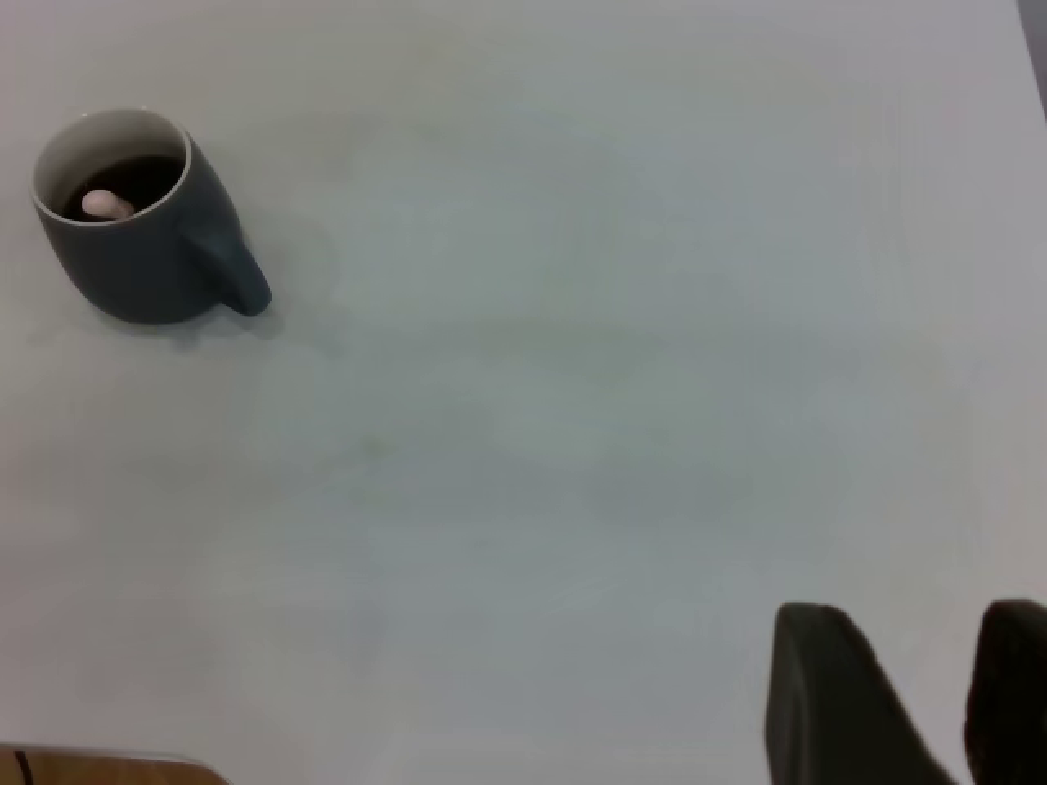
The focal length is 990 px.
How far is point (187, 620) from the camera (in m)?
0.48
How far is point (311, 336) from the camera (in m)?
0.56
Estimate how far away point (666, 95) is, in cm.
65.8
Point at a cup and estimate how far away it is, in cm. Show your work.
Position in the image: (139, 264)
Edges: (88, 117), (188, 317)
Size in the image = sqrt((188 - 88)^2 + (317 - 117)^2) = 224 px
Actual size ≈ 11.6 cm
Depth = focal length * actual size / size in the image = 990 * 11.6 / 224 = 51.3 cm
